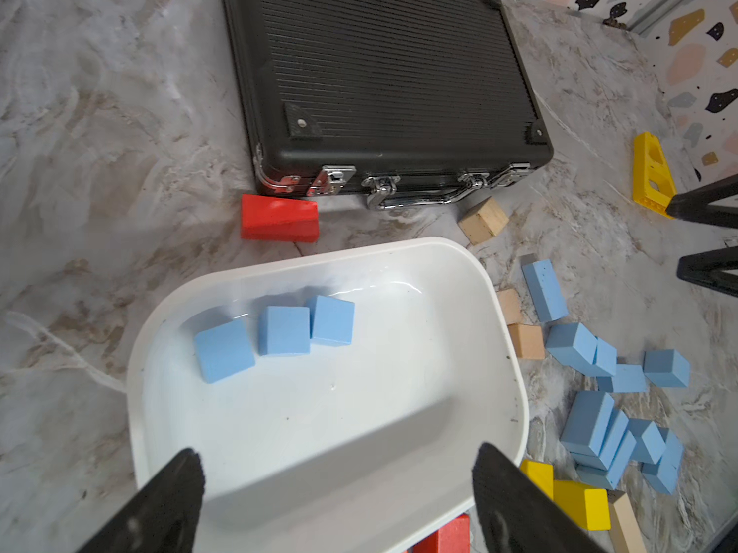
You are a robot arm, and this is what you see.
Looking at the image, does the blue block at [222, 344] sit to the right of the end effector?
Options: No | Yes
No
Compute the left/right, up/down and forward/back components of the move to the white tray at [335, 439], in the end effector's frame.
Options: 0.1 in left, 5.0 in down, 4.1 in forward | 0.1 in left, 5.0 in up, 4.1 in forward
0.1 in left, 5.0 in down, 4.1 in forward
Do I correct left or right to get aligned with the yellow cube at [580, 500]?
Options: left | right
right
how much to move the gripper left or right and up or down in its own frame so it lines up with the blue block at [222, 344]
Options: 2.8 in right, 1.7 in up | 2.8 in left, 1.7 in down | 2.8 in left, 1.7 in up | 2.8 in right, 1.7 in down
2.8 in left, 1.7 in down
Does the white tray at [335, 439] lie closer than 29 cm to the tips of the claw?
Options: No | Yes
Yes
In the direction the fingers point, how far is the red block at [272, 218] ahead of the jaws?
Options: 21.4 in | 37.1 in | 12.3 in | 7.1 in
7.1 in
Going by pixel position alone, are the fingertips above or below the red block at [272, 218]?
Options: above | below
below
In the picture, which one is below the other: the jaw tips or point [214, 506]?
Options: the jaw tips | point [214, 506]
point [214, 506]
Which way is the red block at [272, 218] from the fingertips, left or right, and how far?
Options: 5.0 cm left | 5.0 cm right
5.0 cm left
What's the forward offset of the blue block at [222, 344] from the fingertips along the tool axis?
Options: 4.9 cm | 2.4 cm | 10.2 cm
10.2 cm
